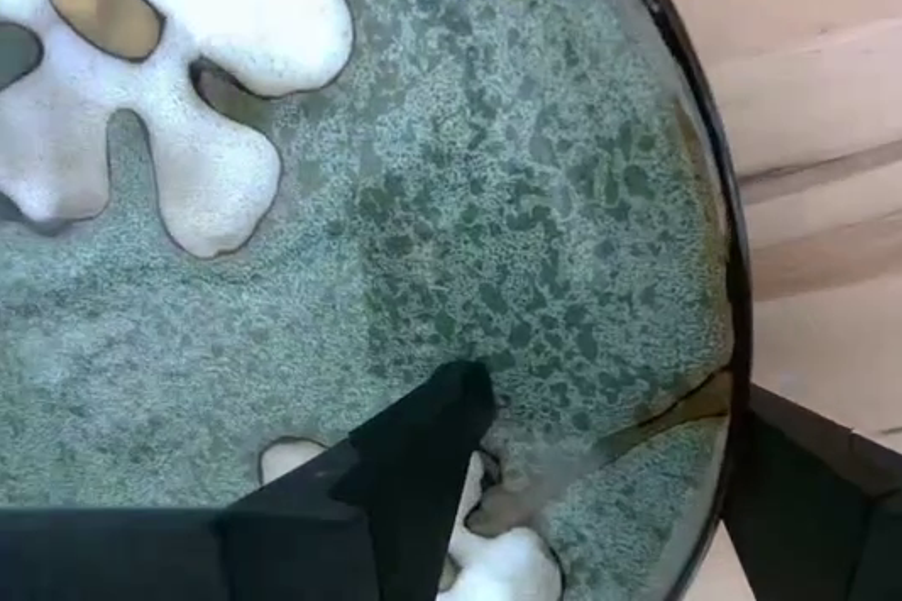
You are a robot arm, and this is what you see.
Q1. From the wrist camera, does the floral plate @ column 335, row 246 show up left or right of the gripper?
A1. left

